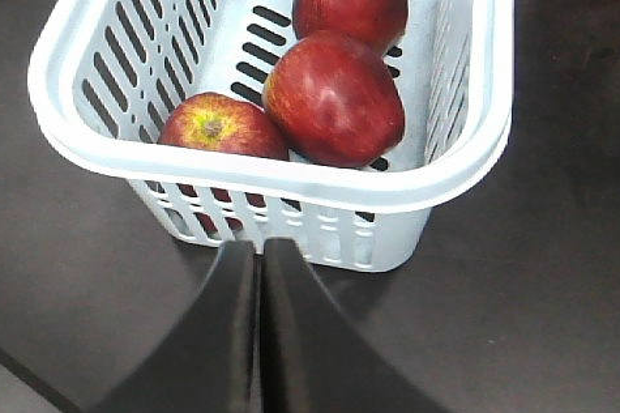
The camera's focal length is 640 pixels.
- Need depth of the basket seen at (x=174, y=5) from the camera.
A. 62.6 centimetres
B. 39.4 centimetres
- B.
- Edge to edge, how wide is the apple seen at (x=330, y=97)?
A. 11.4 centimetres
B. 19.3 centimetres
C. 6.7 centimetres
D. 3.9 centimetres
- C.
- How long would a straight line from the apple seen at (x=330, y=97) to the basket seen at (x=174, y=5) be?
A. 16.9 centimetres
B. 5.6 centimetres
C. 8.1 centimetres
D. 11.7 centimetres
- D.
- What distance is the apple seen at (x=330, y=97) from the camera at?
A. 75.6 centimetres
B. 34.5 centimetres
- B.
